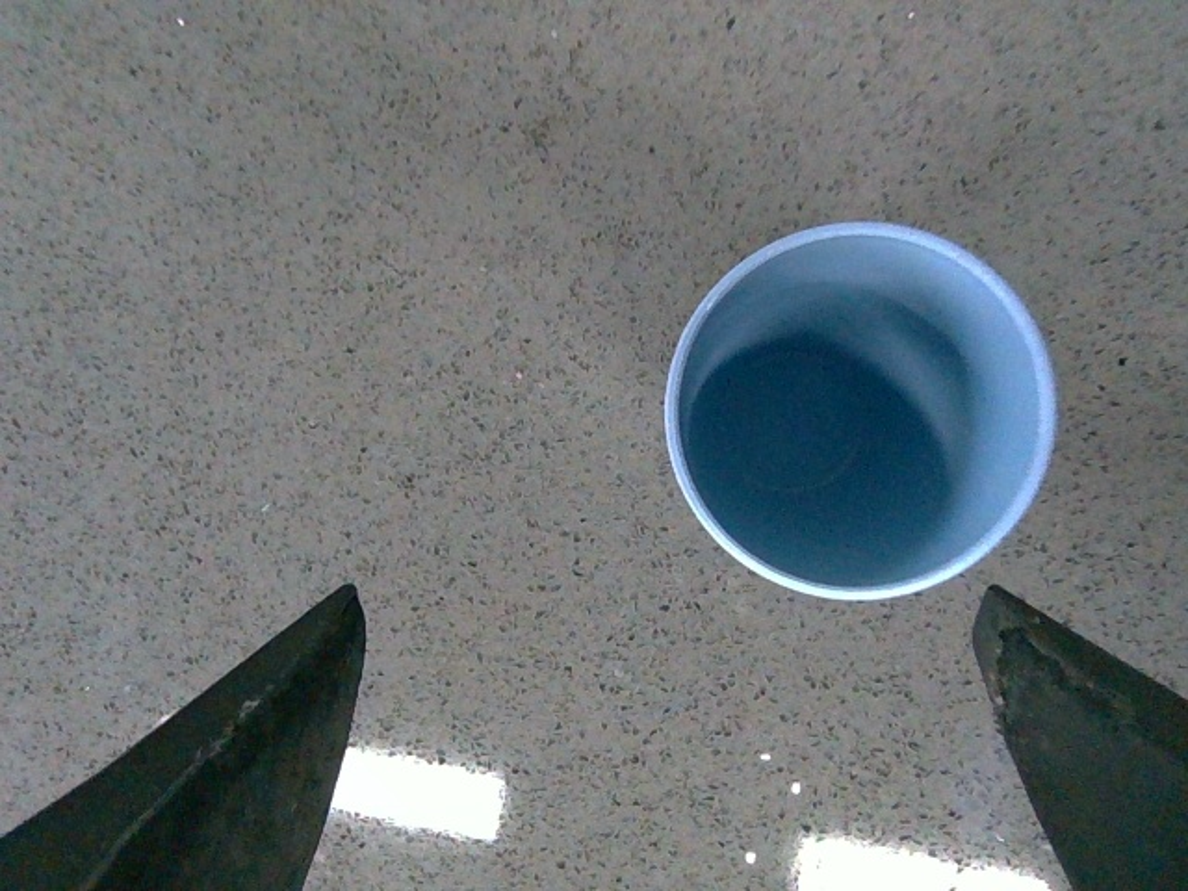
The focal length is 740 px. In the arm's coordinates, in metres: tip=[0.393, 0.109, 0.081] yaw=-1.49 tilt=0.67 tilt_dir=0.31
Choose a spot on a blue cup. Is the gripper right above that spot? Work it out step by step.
Blue cup: at (860, 400)
Where the gripper would land: (690, 574)
Gap right in the image ≈ 0.056 m
Gap up in the image ≈ 0.059 m
Image right, in the arm's axes = (cos(yaw), sin(yaw)) = (cos(-1.49), sin(-1.49)) = (0.081, -0.997)
Image up, in the arm's axes = (-sin(yaw), cos(yaw)) = (0.997, 0.081)
Move = gap right × image right + gap up × image up = 0.056 × (0.081, -0.997) + 0.059 × (0.997, 0.081) = (0.063, -0.051) m
Target = tip + move = (0.393, 0.109) + (0.063, -0.051) = (0.456, 0.058) m
Length of the move = √(0.063² + (-0.051)²) = 0.081 m
Lined up (within 0.02 m)? 0.081 ≥ 0.02, so no
